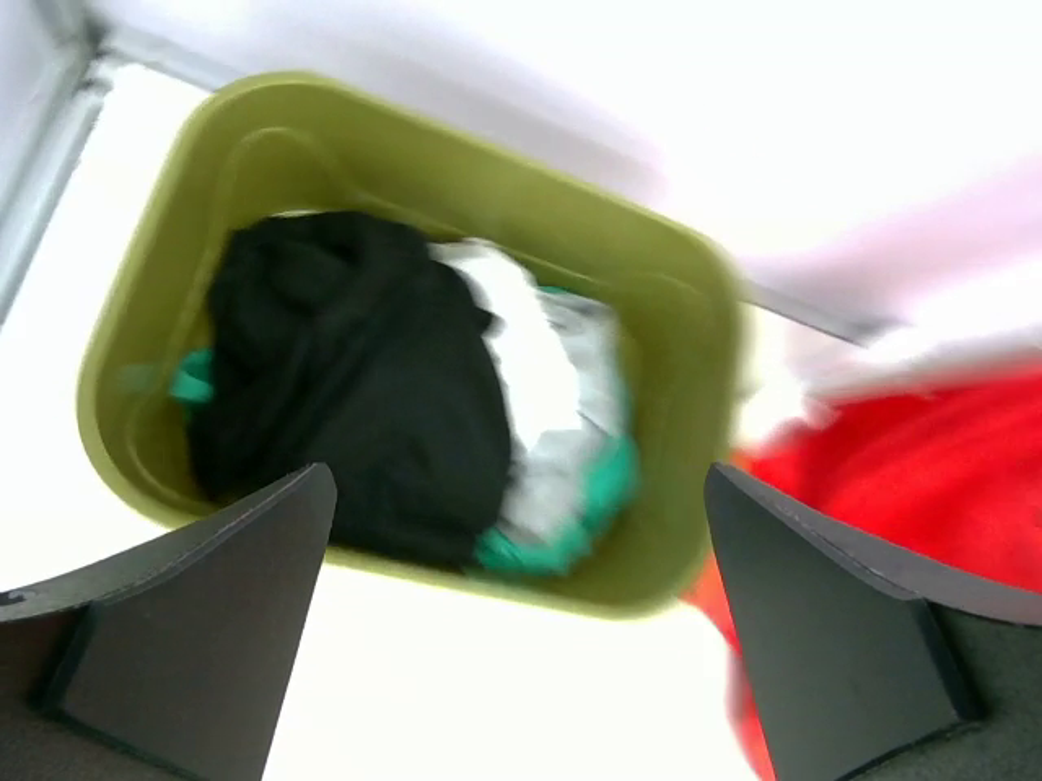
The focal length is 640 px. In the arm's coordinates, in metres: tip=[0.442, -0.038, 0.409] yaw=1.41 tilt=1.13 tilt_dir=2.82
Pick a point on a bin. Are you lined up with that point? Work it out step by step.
Bin: at (284, 142)
Going straight down, the gripper lands at: (380, 516)
Gap right in the image ≈ -0.079 m
Gap up in the image ≈ 0.254 m
Image right, in the arm's axes = (cos(yaw), sin(yaw)) = (cos(1.41), sin(1.41)) = (0.160, 0.987)
Image up, in the arm's axes = (-sin(yaw), cos(yaw)) = (-0.987, 0.160)
Move = gap right × image right + gap up × image up = -0.079 × (0.160, 0.987) + 0.254 × (-0.987, 0.160) = (-0.263, -0.037) m
Target = tip + move = (0.442, -0.038) + (-0.263, -0.037) = (0.179, -0.075) m
Distance to move = √((-0.263)² + (-0.037)²) = 0.266 m
Lined up (within 0.02 m)? 0.266 ≥ 0.02, so no
